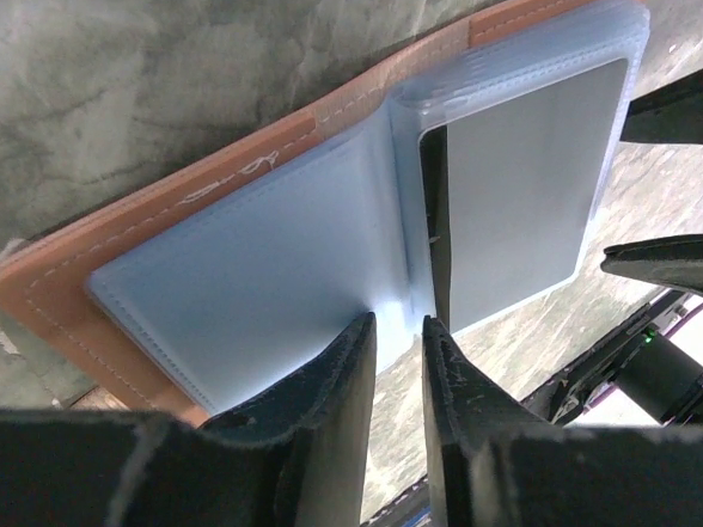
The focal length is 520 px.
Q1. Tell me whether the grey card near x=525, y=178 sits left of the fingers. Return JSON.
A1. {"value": false}

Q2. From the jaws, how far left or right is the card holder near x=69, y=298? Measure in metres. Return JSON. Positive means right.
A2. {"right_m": -0.052}

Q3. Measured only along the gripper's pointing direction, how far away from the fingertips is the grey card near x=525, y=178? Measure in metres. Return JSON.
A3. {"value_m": 0.017}

